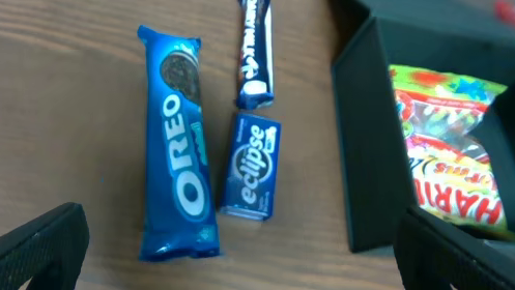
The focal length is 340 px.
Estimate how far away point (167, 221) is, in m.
0.21
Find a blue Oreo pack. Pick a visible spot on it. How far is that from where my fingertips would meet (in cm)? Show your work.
Where the fingertips would meet: at (235, 223), depth ≈ 9.5 cm
Blue Oreo pack: at (179, 221), depth ≈ 21.2 cm
Ahead = object depth − fingertip depth = 21.2 − 9.5 = 11.7 cm
Right of the fingertips ≈ -3.6 cm
Down from the fingertips ≈ 4.0 cm
Distance = √(ahead² + right² + down²) = √(11.7² + (-3.6)² + 4.0²) = 12.9 cm
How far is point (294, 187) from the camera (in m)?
0.28
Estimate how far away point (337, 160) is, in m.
0.30
